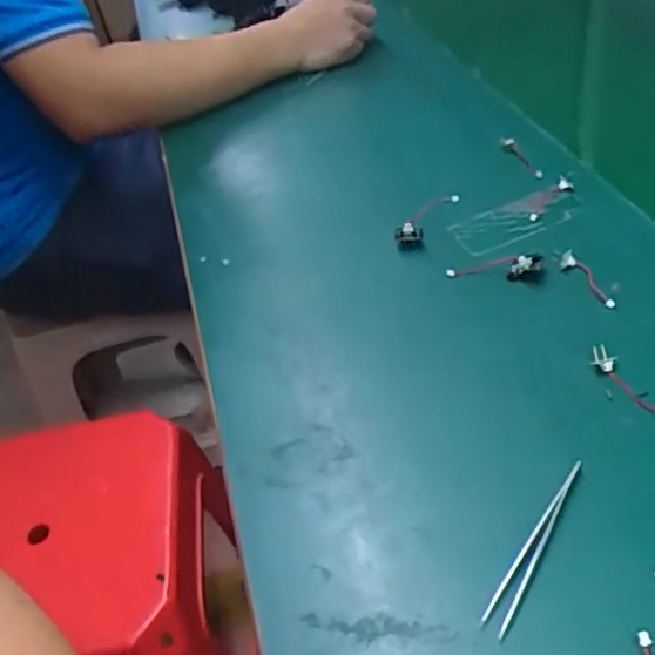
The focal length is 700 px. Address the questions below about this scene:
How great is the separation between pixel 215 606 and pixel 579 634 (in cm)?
101.9

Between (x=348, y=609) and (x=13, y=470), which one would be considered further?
(x=13, y=470)

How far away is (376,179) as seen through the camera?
2.452 feet

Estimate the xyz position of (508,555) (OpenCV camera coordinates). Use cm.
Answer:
(8.8, 11.1, 34.1)

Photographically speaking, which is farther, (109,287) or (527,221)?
(109,287)

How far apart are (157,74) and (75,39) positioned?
10.4 cm

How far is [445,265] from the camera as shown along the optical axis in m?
0.536

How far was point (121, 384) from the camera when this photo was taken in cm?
174.7

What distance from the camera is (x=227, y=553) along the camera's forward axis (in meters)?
1.178

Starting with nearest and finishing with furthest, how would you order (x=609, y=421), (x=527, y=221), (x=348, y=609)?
(x=348, y=609) → (x=609, y=421) → (x=527, y=221)

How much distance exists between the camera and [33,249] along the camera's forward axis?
0.995m

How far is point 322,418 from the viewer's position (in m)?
0.435

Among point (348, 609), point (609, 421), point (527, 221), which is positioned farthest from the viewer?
point (527, 221)

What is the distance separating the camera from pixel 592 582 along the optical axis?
32.7 cm

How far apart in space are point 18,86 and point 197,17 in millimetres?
513

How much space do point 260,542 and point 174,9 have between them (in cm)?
135.2

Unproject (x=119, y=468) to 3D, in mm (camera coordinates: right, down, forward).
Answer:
(-255, 173, 856)

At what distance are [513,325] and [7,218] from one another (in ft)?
2.578

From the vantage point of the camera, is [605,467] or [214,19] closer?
[605,467]

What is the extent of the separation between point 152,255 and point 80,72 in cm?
24.2

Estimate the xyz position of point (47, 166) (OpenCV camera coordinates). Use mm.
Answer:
(-374, -215, 932)

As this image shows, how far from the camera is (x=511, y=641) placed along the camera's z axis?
31.5cm

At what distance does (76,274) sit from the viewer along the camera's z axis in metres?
1.008
